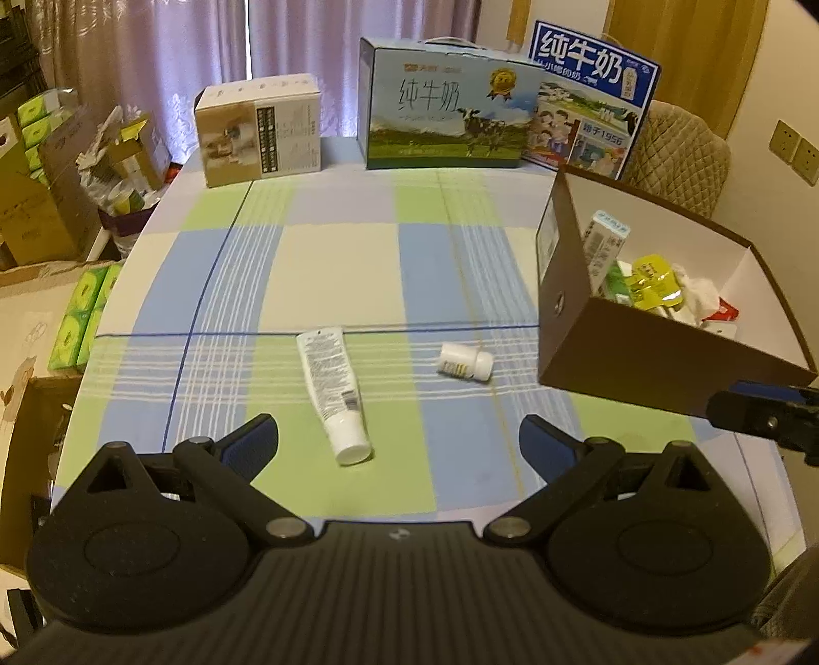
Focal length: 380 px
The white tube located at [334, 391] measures 3.9 centimetres across.
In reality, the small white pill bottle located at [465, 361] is 3.0 centimetres wide.
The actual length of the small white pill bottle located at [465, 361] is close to 4.9 centimetres.
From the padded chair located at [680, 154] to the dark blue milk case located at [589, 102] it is 35.5 centimetres.
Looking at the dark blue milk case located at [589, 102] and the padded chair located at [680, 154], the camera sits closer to the dark blue milk case.
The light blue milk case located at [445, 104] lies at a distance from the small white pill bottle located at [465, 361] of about 40.4 centimetres.
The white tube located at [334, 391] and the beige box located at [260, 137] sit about 39.6 centimetres from each other.
